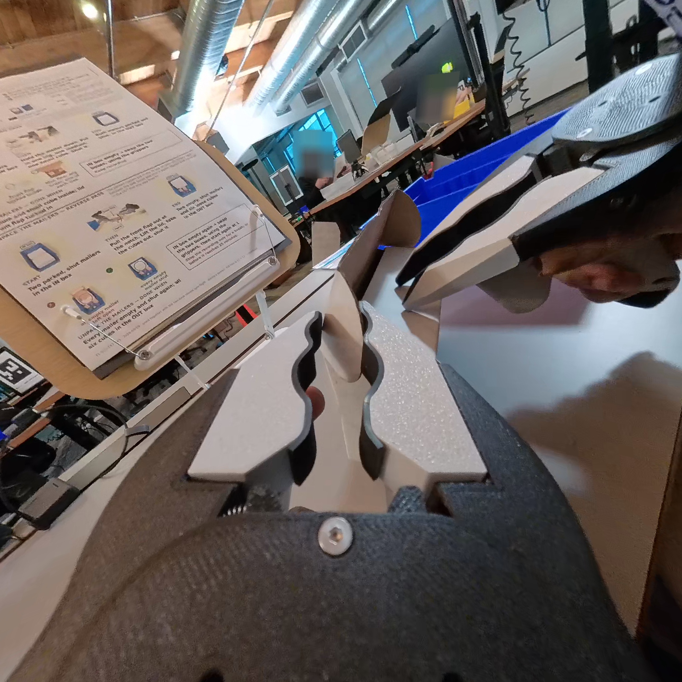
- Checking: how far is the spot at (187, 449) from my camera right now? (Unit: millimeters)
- 69 millimeters
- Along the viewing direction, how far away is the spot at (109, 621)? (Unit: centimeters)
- 4.1 centimeters
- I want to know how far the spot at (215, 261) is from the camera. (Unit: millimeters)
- 368 millimeters
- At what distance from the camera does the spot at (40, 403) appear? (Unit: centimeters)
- 130.5 centimeters
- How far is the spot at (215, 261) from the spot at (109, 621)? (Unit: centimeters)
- 37.9 centimeters
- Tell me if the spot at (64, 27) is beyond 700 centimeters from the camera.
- No
